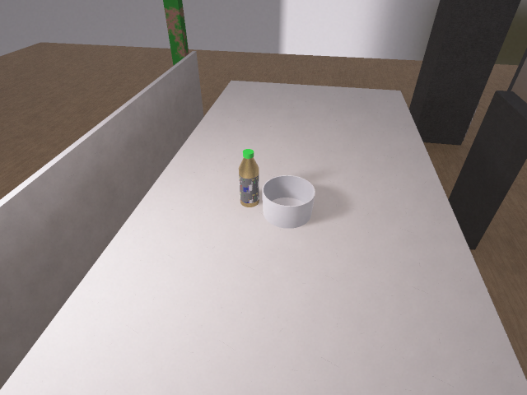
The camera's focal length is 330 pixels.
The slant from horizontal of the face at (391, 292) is 0 deg.
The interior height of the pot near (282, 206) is 7.7 cm.
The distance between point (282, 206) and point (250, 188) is 12.3 cm.
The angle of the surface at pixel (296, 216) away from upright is 2 deg.
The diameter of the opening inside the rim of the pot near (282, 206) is 13.8 cm.
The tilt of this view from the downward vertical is 52 deg.
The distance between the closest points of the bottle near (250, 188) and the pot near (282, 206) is 2.0 cm.
